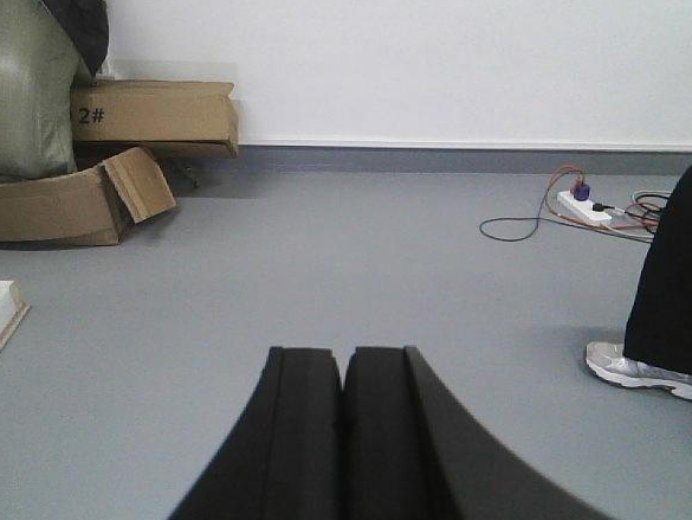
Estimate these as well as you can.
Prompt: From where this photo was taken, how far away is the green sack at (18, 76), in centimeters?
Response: Approximately 160.6 centimeters

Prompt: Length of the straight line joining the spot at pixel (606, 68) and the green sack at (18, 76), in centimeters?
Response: Approximately 191.2 centimeters

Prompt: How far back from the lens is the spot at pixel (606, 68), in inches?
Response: Approximately 82.6 inches

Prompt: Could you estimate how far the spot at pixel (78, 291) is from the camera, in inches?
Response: Approximately 64.7 inches

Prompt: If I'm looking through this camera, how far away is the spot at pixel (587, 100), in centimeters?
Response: Approximately 217.2 centimeters

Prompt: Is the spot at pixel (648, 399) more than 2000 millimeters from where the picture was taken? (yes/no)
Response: No

